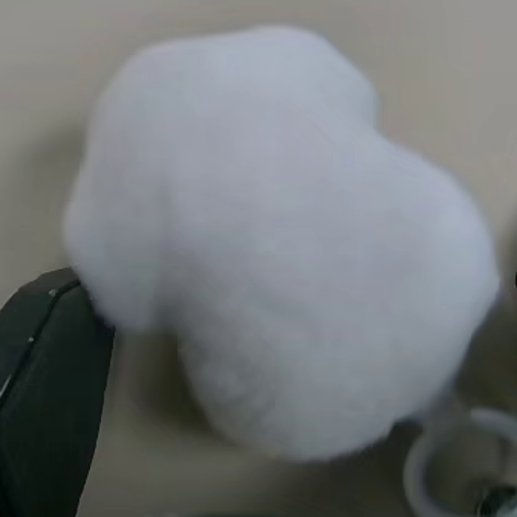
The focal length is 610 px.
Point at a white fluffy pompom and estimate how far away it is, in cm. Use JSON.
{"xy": [276, 236], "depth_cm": 7.5}
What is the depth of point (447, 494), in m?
0.090
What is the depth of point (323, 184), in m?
0.078
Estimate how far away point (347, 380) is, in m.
0.076
